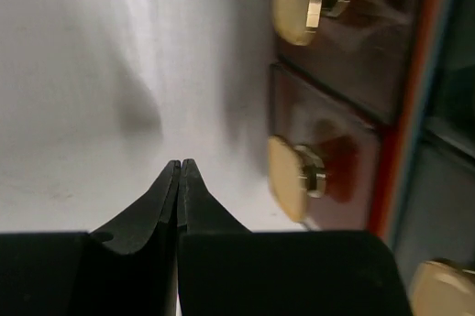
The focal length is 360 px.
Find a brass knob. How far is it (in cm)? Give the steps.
Position in the image: (296, 168)
Endpoints: (297, 145), (297, 221)
Span in pixels = 221 − 145 = 76 px
Physical span ≈ 3.3 cm
Depth = focal length × physical span / span in pixels = 360 × 3.3 / 76 = 15.6 cm
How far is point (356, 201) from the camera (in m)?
0.138
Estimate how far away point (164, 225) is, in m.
0.081
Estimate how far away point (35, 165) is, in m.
0.154
